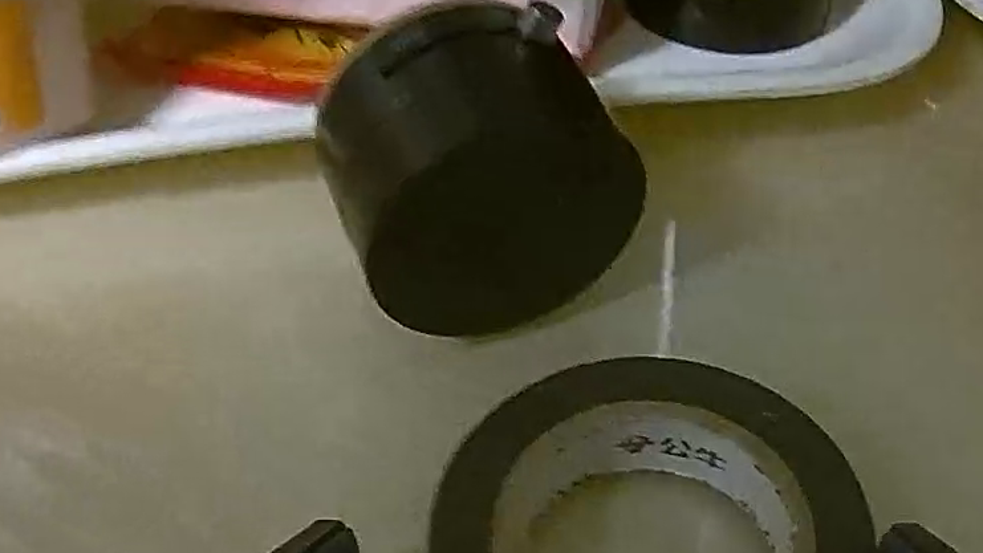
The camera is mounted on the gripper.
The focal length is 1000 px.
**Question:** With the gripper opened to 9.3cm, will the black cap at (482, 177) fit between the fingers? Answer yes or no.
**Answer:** yes

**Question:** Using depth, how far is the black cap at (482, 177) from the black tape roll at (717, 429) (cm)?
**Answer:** around 6.0cm

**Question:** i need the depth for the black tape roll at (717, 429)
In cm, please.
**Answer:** around 17.0cm

